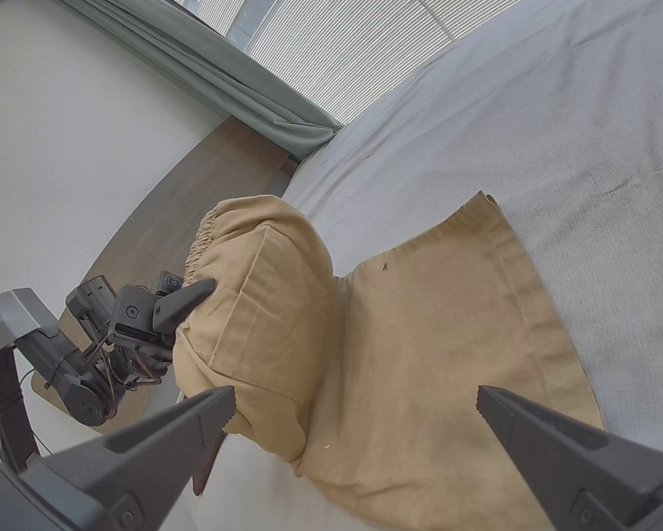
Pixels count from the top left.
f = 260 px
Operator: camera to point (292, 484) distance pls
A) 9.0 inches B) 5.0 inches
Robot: A
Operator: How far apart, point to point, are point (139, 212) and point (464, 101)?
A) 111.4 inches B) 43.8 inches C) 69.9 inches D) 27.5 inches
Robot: B
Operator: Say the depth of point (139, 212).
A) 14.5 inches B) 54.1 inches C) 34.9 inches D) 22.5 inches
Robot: C
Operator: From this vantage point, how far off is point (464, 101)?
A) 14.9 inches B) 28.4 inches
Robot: A
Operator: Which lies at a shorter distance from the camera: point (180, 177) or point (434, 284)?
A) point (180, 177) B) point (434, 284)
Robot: B
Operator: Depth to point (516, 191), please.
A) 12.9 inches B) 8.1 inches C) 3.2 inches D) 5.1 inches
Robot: B
